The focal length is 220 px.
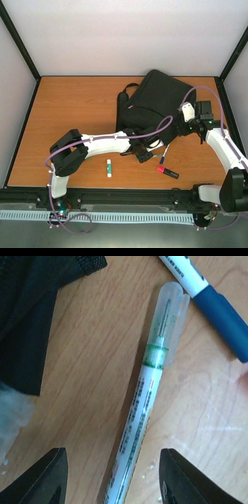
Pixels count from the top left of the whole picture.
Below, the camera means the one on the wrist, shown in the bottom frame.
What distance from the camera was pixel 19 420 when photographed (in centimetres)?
8.6

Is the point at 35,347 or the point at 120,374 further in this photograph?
the point at 120,374

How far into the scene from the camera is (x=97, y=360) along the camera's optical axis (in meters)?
0.12

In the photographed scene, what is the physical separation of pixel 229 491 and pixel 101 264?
0.14 meters

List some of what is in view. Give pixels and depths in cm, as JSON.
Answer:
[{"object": "green-banded pen", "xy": [146, 414], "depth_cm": 11.4}]

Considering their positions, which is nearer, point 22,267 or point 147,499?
point 22,267

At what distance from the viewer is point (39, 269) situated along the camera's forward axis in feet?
0.24

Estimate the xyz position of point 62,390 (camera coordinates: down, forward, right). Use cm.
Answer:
(0.6, 12.3, -3.5)

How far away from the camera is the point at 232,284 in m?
0.12

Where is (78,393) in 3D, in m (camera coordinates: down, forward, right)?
(0.008, 0.123, -0.025)

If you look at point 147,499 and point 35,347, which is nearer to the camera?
point 35,347

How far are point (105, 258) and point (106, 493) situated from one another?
0.13 meters

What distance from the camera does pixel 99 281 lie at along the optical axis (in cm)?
11.8

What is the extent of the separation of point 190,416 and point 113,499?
6.1 cm

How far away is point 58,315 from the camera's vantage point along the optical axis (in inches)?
4.71

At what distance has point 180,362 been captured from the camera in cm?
12.2

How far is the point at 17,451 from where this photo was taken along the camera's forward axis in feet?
0.41

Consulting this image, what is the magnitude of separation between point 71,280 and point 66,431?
0.267ft
